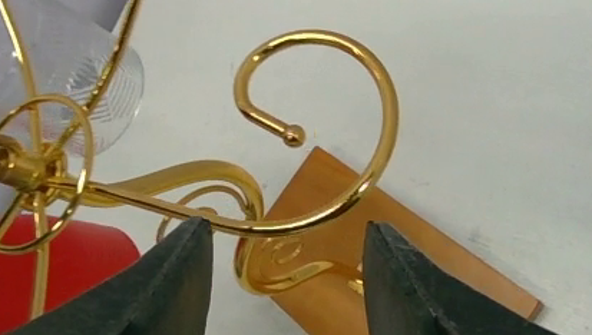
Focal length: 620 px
Input: Depth-wise, the surface at (257, 302) or the surface at (205, 53): which comes first?
Output: The surface at (257, 302) is closest.
Input: Which is farther out, the surface at (175, 96) or the surface at (538, 299)?
Output: I think the surface at (175, 96).
Input: Roughly how far is the surface at (240, 12) from the surface at (232, 60) in the actual scene?
Output: About 5.5 centimetres apart.
Input: what's the real distance the surface at (152, 229) to the surface at (205, 53)
Output: That's roughly 18.7 centimetres.
Input: how far is the surface at (538, 299) from the surface at (175, 96) in real life
Output: They're about 40.0 centimetres apart.
Input: is the surface at (232, 60) further away than 30 centimetres from cam
Output: Yes
